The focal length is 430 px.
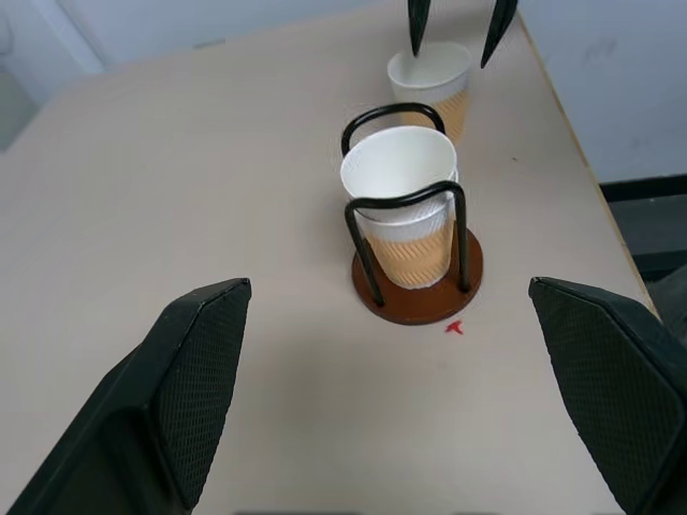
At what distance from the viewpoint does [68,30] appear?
31.89 inches

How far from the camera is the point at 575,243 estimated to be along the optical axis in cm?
31.1

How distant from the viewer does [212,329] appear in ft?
0.260

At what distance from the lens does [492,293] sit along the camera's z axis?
0.301 meters

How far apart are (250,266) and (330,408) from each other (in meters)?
0.146

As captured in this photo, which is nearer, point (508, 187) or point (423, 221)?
point (423, 221)

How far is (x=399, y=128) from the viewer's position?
0.272 metres

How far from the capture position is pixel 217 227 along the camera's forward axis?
0.406m

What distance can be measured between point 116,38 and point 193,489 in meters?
0.982

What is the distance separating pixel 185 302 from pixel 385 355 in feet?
0.747

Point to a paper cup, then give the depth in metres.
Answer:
(399,177), 0.285 metres

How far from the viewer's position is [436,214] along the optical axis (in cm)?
24.7

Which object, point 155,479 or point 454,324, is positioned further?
point 454,324

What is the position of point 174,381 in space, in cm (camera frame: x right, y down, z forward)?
(-2.6, 1.9, 6.5)

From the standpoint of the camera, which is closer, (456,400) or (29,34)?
(456,400)

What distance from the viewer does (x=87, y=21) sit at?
31.43 inches

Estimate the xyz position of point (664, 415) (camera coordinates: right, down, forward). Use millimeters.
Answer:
(47, 23, 61)

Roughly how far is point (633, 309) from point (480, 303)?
22.9 centimetres
